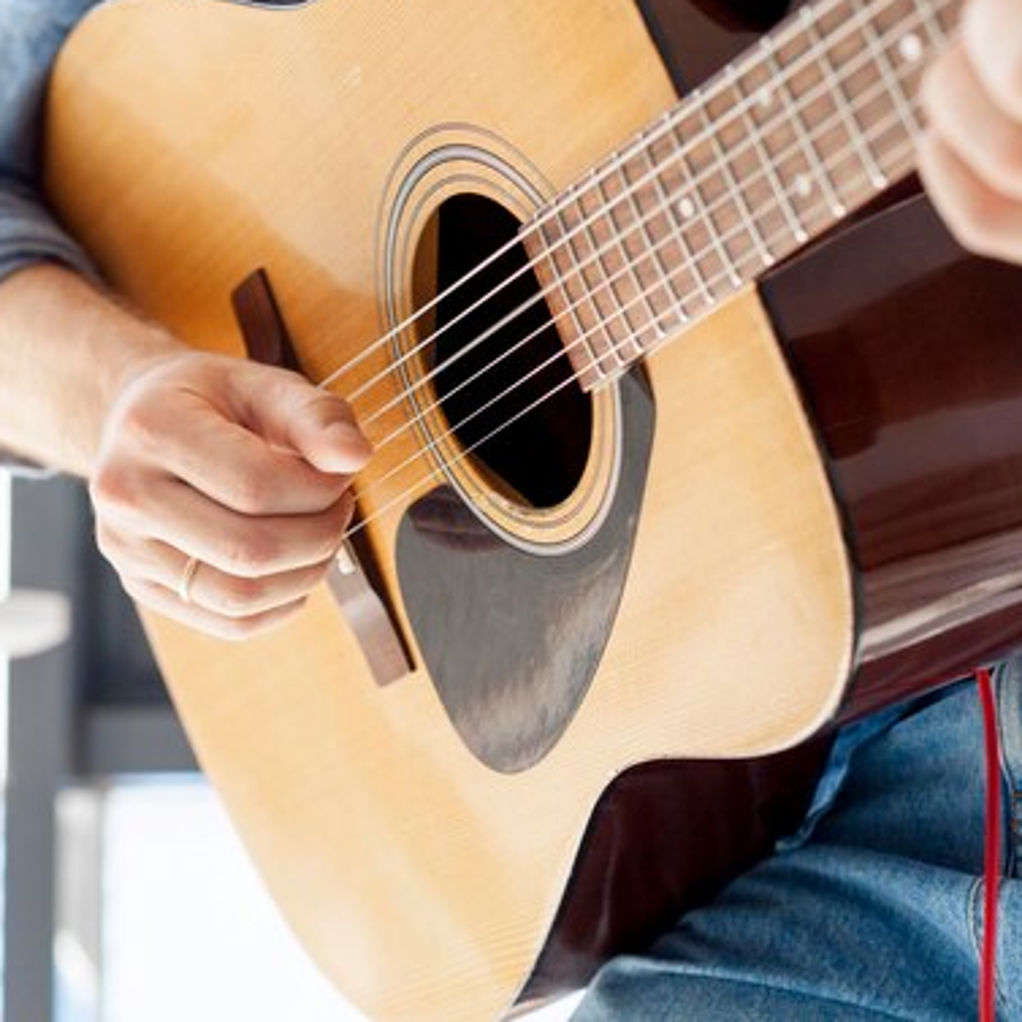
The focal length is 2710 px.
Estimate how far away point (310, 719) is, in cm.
105.3
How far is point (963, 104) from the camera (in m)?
0.69
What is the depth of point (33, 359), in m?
1.11
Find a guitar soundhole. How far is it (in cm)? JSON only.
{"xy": [502, 356], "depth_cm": 90.3}
